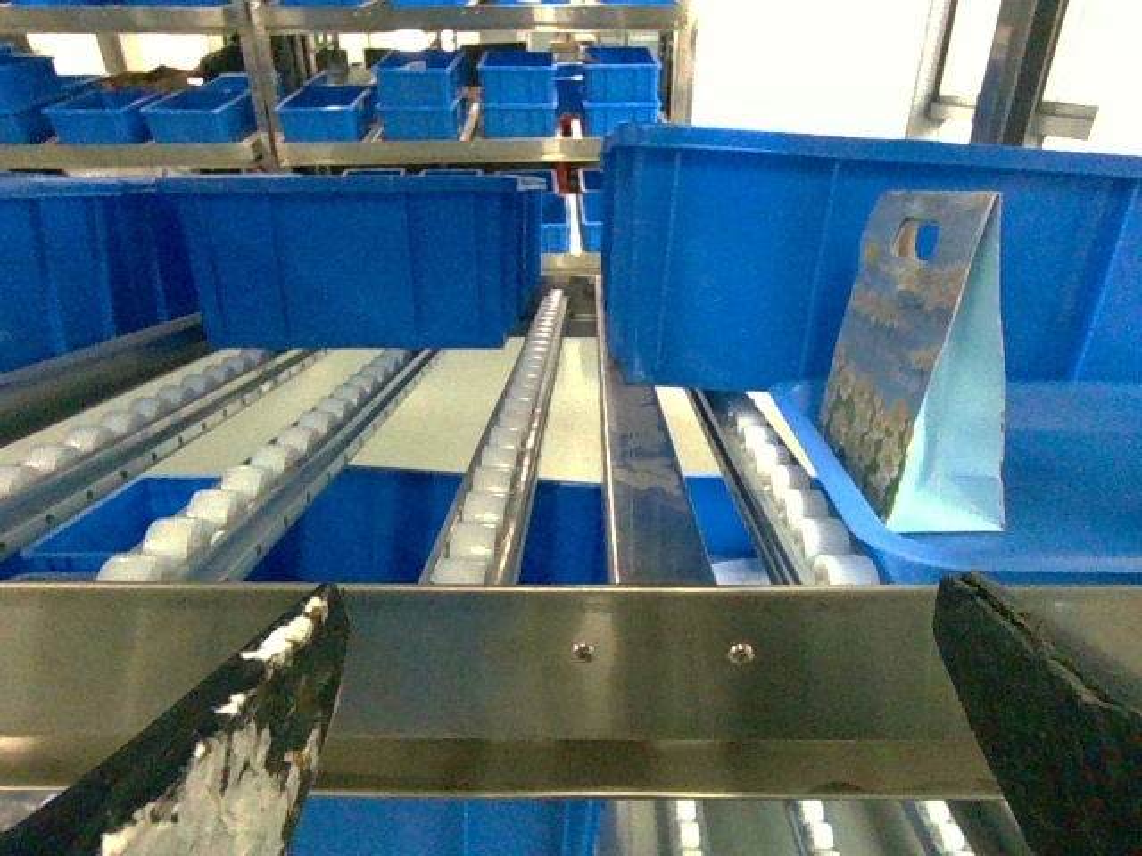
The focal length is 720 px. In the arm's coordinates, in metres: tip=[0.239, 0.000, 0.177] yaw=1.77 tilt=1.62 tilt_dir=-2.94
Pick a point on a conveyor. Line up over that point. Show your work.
Conveyor: pixel (518, 446)
Spot straight below the gripper: below the image
Error right in the image ≈ -0.058 m
Error up in the image ≈ 0.335 m
Image right, in the arm's axes = (cos(yaw), sin(yaw)) = (cos(1.77), sin(1.77)) = (-0.198, 0.980)
Image up, in the arm's axes = (-sin(yaw), cos(yaw)) = (-0.980, -0.198)
Move = error right × image right + error up × image up = -0.058 × (-0.198, 0.980) + 0.335 × (-0.980, -0.198) = (-0.317, -0.123) m
Target = tip + move = (0.239, 0.000) + (-0.317, -0.123) = (-0.078, -0.123) m
Distance to move = √((-0.317)² + (-0.123)²) = 0.340 m
Lined up already (within 0.02 m)? 0.340 ≥ 0.02, so no
